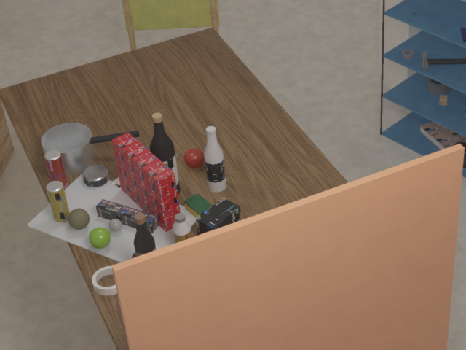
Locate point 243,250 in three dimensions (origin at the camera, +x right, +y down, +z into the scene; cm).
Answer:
(2.5, 17.7, 232.2)

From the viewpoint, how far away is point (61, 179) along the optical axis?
10.590 ft

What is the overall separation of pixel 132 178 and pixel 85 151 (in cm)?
28.4

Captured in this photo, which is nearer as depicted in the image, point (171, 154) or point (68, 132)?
point (171, 154)

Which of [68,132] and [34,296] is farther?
[34,296]

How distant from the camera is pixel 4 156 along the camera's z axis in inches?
184.86

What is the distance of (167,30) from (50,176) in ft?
8.320

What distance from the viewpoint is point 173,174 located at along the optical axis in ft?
9.689

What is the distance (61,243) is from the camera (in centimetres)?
427.4

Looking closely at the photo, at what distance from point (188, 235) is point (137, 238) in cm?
19.4

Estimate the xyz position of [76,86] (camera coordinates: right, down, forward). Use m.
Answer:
(-0.593, -0.334, 3.741)

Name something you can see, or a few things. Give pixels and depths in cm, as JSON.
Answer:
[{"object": "ball", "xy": [79, 219], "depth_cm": 305.1}]

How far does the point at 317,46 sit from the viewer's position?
5.362m

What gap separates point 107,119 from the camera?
11.671 ft

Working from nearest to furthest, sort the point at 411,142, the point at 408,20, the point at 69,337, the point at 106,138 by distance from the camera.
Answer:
the point at 106,138, the point at 69,337, the point at 408,20, the point at 411,142

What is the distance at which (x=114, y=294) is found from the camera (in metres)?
2.867

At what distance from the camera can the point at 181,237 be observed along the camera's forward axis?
2932 mm

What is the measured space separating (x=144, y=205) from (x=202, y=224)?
0.795 ft
